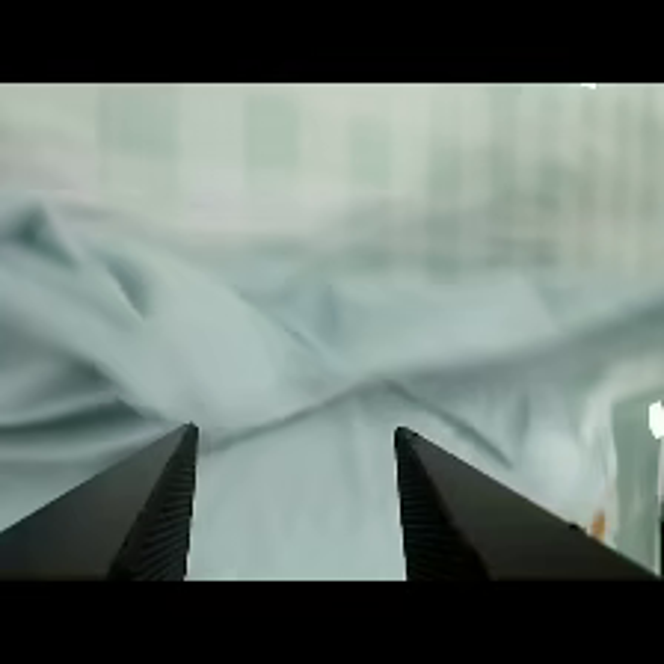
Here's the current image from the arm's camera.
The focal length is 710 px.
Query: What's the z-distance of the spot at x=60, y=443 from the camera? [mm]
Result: Roughly 292 millimetres.
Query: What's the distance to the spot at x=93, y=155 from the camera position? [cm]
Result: 30.2 centimetres or so.
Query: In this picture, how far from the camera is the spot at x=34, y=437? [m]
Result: Approximately 0.285 metres.
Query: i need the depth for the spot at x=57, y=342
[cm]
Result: Roughly 29.0 centimetres.
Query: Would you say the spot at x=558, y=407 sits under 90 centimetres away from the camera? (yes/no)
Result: yes
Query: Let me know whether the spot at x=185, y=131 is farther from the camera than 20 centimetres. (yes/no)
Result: yes
